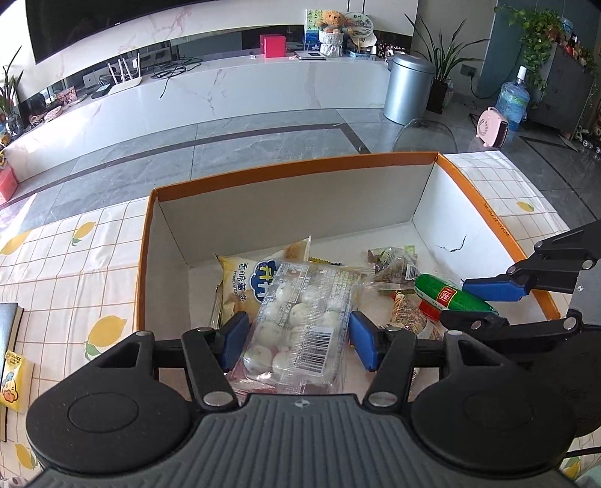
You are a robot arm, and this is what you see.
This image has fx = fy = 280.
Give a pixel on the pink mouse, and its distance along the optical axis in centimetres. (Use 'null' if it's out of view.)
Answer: null
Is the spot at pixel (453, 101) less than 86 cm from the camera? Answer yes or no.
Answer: no
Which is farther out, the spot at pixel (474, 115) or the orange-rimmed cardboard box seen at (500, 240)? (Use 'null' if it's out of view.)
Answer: spot at pixel (474, 115)
